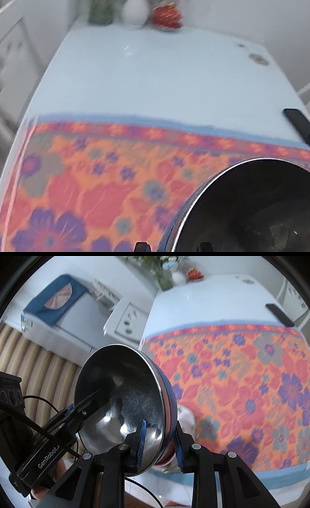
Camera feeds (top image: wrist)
The front-to-back separation from the spot at x=243, y=216 back to the spot at x=35, y=145 is 310 millimeters.
The distance between the camera and the spot at x=276, y=190 comes out to 134 millimeters.
The spot at x=122, y=190 appears at a camera distance of 417 millimeters.
